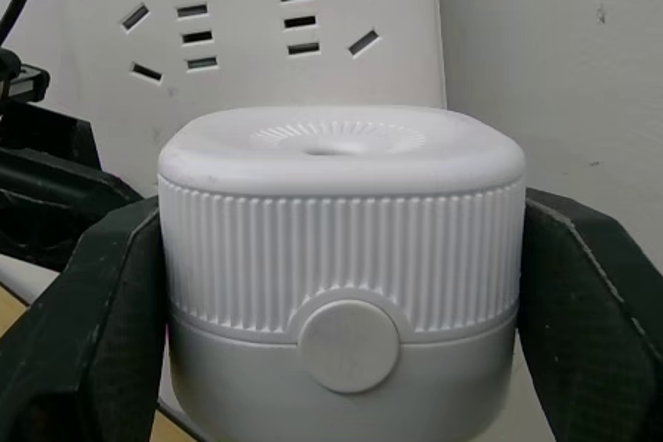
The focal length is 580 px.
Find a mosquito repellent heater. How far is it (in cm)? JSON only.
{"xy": [336, 240], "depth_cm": 7.3}
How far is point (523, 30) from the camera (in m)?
0.16
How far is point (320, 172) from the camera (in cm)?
7.3
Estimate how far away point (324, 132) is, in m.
0.09
